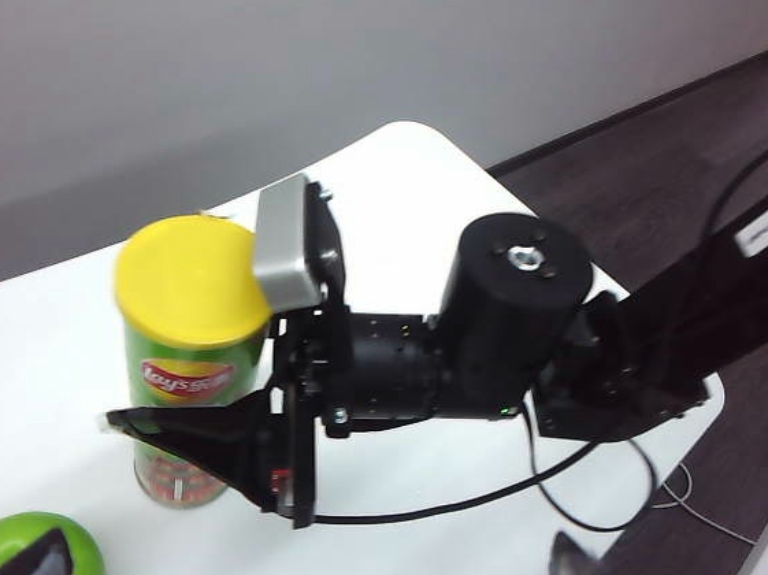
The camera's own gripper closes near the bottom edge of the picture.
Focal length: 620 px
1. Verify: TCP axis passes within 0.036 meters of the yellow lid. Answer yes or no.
No.
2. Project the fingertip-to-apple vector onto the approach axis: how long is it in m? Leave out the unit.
0.16
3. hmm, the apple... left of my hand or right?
left
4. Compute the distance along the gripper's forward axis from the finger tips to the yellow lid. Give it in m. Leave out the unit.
0.17
